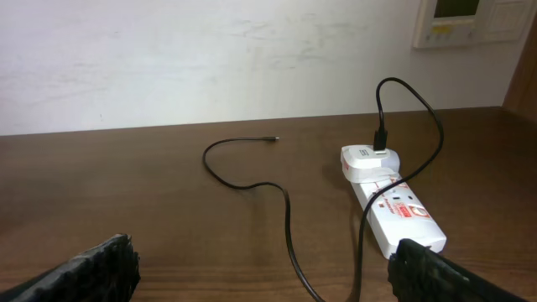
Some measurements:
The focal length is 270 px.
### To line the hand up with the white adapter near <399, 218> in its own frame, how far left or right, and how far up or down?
right: 147 millimeters, down: 122 millimeters

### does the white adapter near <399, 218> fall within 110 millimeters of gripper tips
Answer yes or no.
no

